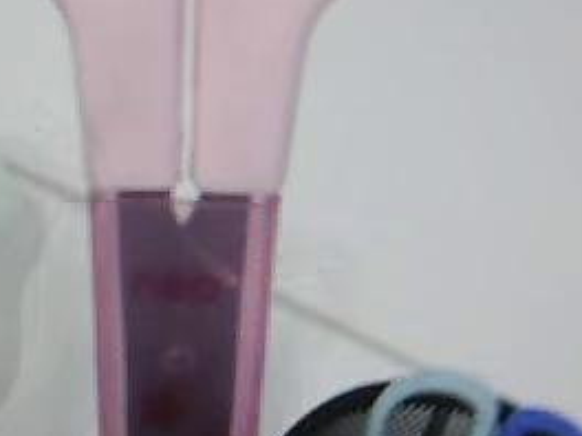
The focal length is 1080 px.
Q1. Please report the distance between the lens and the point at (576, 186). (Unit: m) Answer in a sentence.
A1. It's about 0.458 meters away.

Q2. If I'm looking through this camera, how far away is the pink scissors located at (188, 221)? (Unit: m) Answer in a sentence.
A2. It's roughly 0.103 meters from the lens.

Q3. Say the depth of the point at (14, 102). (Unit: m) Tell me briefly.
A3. Around 0.450 meters.

